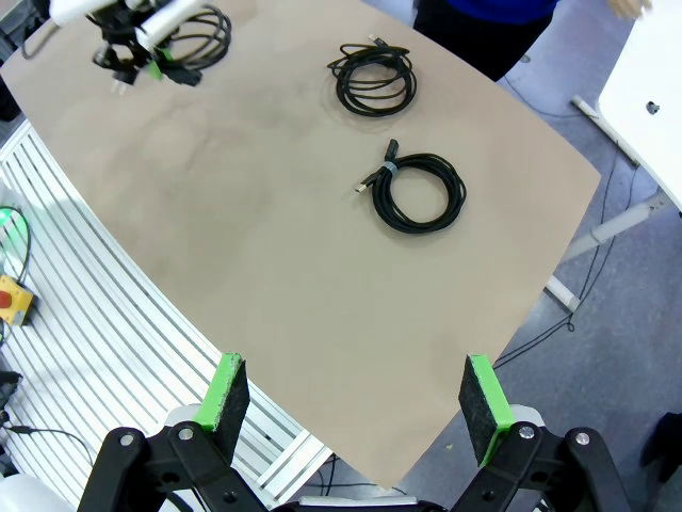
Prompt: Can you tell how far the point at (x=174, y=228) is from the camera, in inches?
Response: 19.5 inches.

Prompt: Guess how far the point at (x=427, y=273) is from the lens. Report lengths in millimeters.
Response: 493 millimeters.

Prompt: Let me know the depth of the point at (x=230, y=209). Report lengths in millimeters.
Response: 505 millimeters.

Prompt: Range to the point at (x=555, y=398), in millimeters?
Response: 1350 millimeters.

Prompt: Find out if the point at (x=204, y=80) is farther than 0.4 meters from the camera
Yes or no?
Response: Yes.

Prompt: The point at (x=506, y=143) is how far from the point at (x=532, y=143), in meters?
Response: 0.050 meters.

